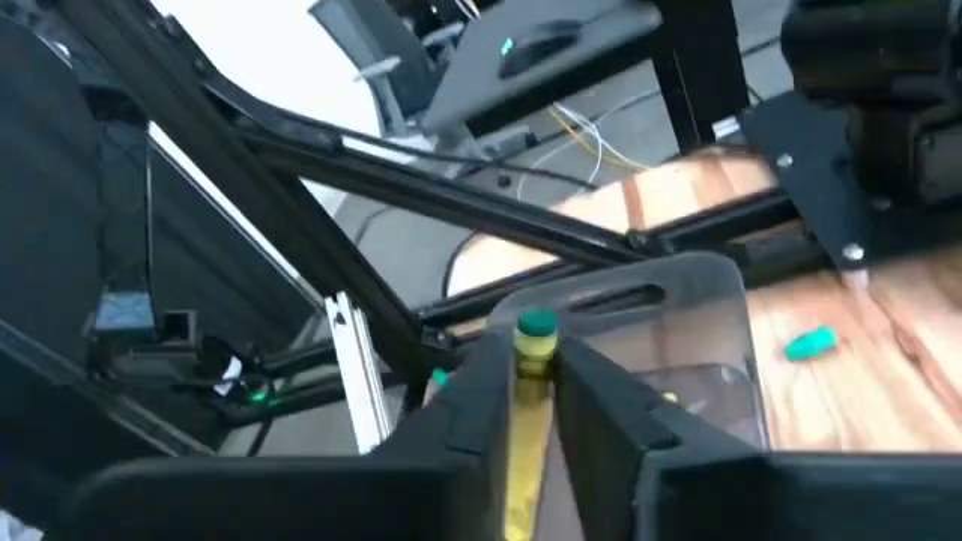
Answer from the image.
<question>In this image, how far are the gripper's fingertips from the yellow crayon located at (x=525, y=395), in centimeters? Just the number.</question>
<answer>1.1</answer>
